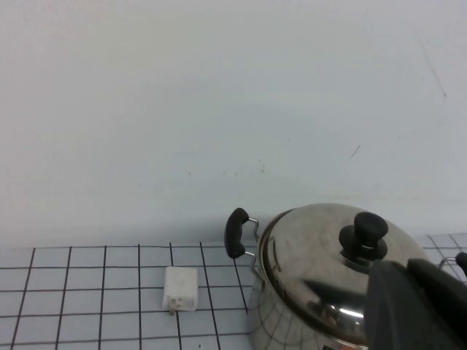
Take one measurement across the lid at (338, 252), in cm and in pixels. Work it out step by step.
Real size ≈ 13.5 cm
Edges: (296, 312), (368, 212)
Apparent size = sqrt((368 - 296)^2 + (312 - 212)^2) = 123 px
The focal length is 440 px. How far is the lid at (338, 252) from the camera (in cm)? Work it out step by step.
Depth = focal length * real size / apparent size = 440 * 13.5 / 123 = 48.3 cm
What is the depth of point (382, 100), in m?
0.638
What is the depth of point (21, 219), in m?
0.625
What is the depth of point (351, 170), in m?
0.700
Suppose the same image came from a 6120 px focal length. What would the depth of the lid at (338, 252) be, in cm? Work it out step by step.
Depth = focal length * real size / apparent size = 6120 * 13.5 / 123 = 671.7 cm
